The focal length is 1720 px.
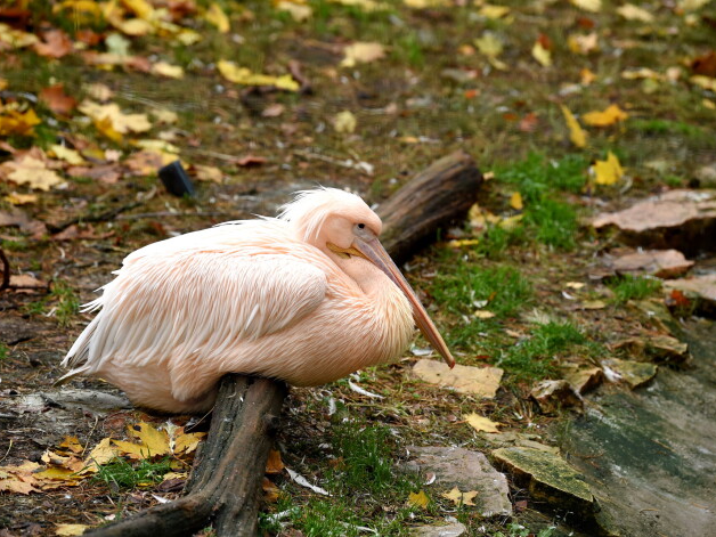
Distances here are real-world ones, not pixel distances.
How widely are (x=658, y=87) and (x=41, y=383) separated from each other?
35.3 ft

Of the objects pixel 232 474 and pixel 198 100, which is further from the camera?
pixel 198 100

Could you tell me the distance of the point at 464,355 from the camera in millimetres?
10171

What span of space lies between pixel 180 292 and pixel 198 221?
447 cm

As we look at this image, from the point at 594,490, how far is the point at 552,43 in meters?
11.6

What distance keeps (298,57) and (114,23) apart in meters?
1.98

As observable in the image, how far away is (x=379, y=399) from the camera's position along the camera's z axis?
29.7 feet

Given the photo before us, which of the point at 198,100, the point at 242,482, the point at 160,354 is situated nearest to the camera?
the point at 242,482

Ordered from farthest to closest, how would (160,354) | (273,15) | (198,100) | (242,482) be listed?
1. (273,15)
2. (198,100)
3. (160,354)
4. (242,482)

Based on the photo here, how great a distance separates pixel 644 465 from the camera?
865cm

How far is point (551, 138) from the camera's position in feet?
51.1

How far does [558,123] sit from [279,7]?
3960 mm

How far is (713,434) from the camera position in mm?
9233

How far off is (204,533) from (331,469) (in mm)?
1536

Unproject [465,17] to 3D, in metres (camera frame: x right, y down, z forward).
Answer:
(1.24, -2.89, 19.81)

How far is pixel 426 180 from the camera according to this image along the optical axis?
1212 centimetres

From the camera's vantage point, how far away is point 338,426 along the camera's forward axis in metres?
8.28

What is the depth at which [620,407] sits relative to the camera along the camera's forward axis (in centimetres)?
951

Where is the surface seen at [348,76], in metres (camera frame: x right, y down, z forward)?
(-0.10, -1.91, 17.14)

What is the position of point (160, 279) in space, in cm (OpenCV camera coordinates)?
(-87, 5, 754)

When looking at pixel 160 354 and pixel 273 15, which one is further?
pixel 273 15

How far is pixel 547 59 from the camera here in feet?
60.1
